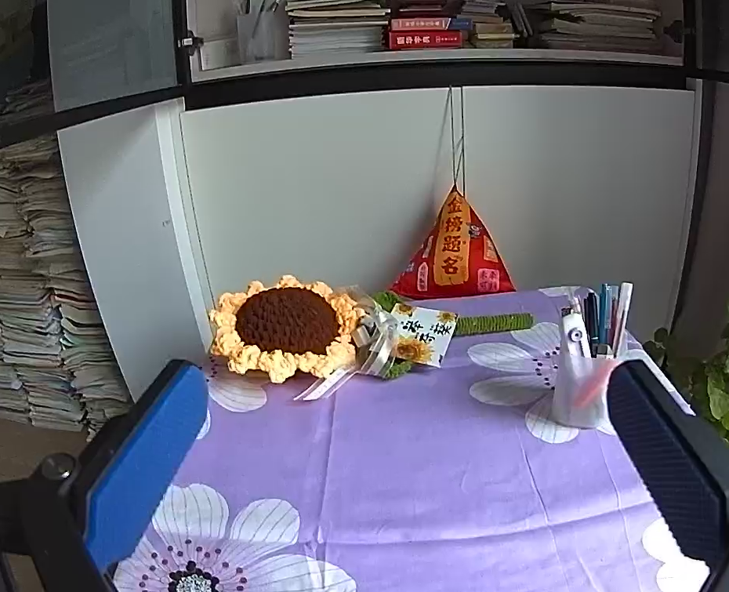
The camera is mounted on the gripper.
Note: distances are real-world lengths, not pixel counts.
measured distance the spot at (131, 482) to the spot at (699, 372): 0.928 m
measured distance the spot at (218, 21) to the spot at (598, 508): 0.976 m
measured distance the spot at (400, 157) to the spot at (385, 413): 0.493 m
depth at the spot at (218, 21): 0.796 m
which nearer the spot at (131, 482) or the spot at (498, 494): the spot at (131, 482)
